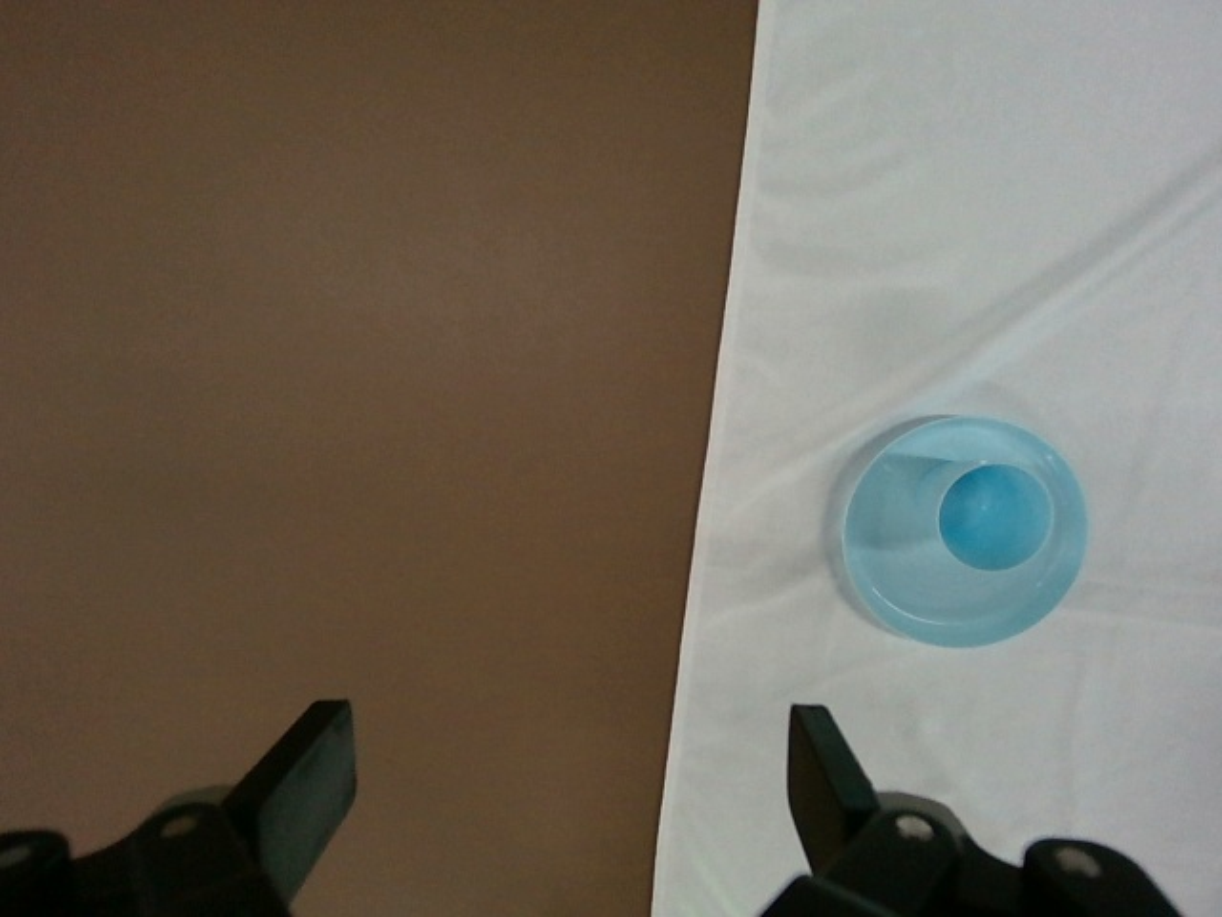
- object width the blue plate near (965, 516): 18.6 cm
